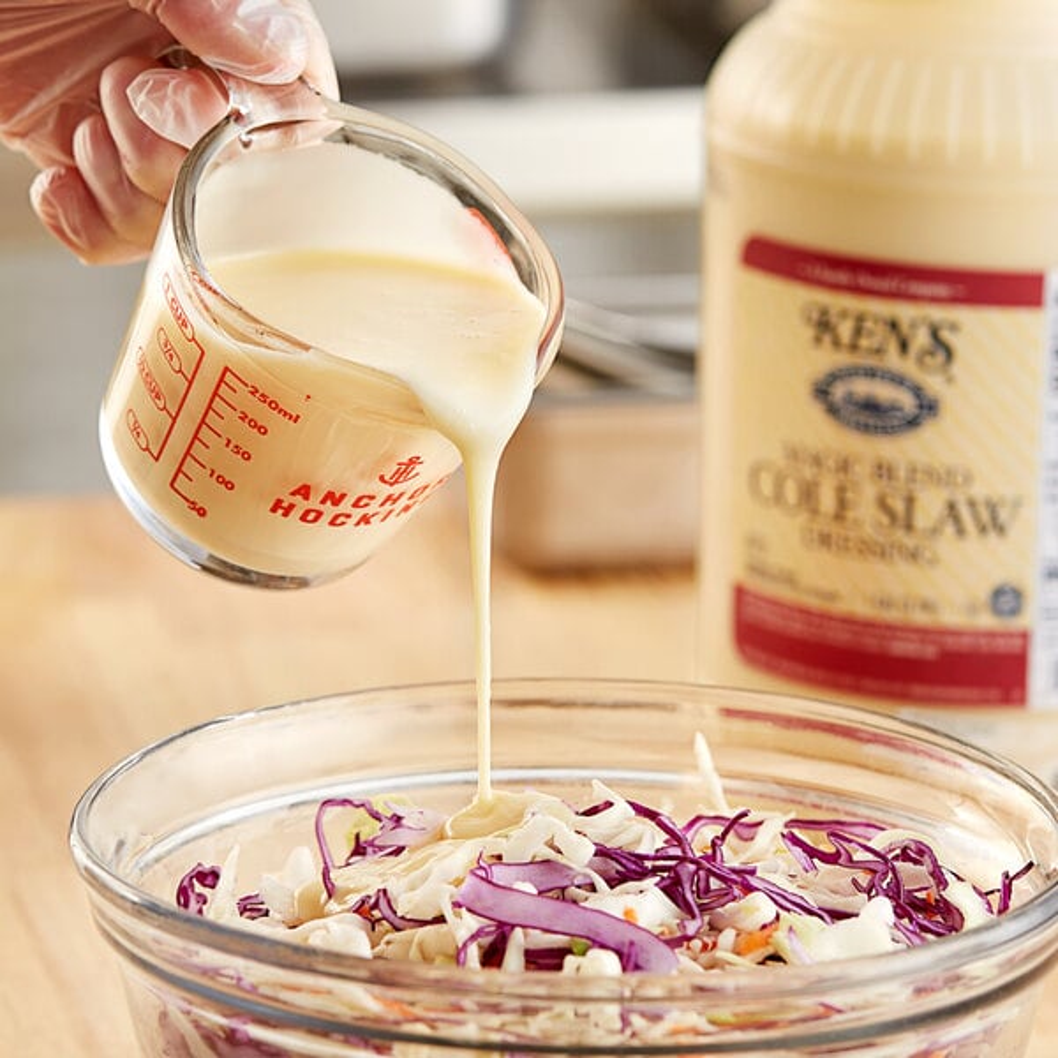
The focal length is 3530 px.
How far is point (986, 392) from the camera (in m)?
0.913
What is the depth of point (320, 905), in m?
0.730
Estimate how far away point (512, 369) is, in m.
0.759
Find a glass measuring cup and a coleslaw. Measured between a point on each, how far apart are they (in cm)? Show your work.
Glass measuring cup: at (270, 390), depth ≈ 73.3 cm
Coleslaw: at (600, 884), depth ≈ 70.8 cm
Gap in the image plane ≈ 12.1 cm
Depth gap = 73.3 − 70.8 = 2.5 cm
Straight-line distance = √(gap in the image plane² + depth gap²) = √(12.1² + 2.5²) = 12.4 cm
